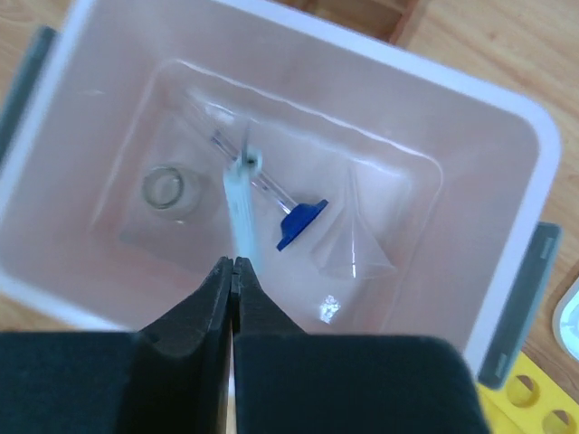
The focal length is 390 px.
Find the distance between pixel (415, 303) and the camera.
29.1 cm.
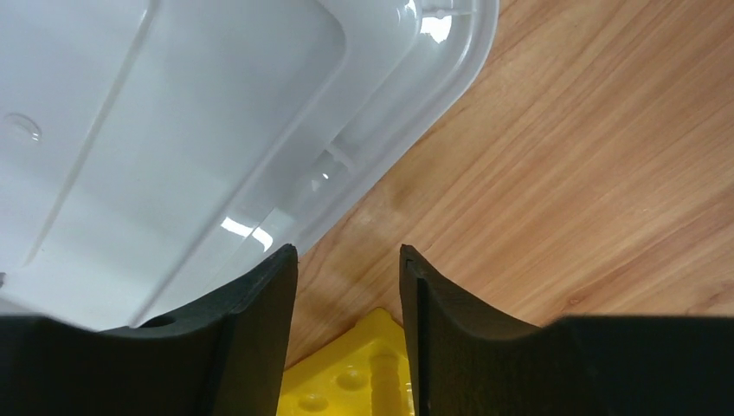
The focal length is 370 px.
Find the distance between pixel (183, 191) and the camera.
15.3 cm.
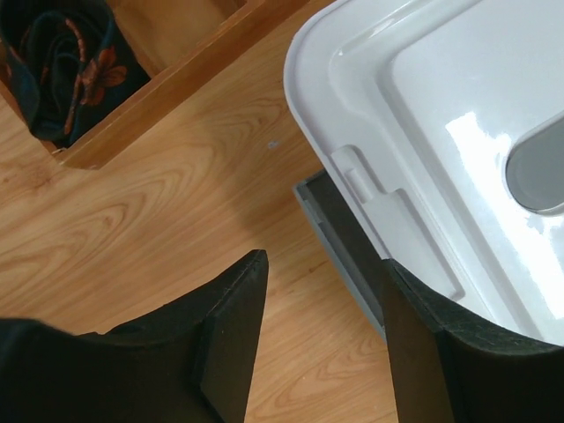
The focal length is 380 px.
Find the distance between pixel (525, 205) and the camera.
14.1 cm.
